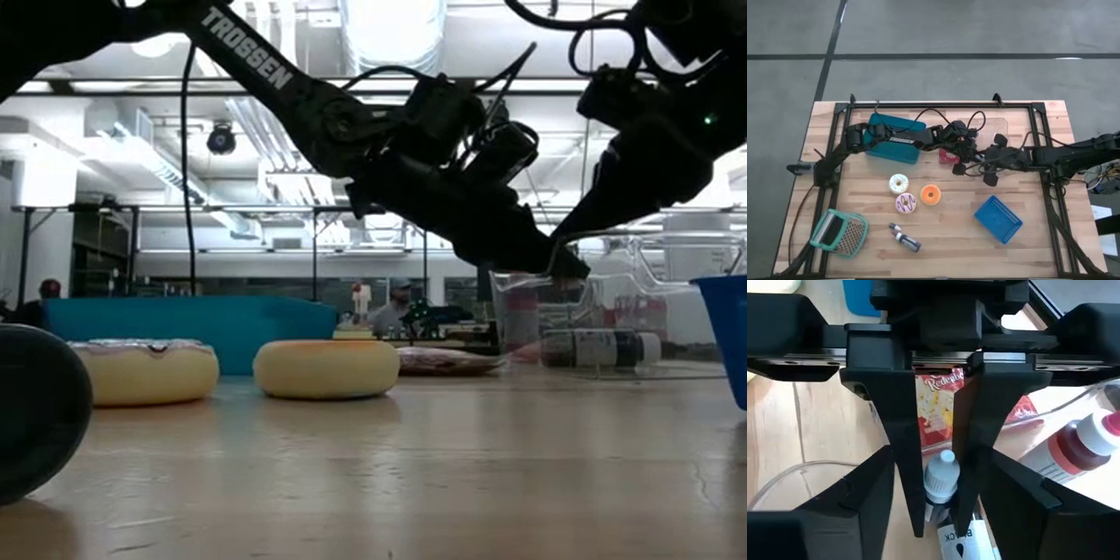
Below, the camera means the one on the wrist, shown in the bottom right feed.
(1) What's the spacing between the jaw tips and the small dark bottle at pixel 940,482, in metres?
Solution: Roughly 0.010 m.
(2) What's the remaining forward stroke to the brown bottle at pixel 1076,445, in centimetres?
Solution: Roughly 5.4 cm.
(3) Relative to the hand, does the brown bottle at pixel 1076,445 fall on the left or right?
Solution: Right.
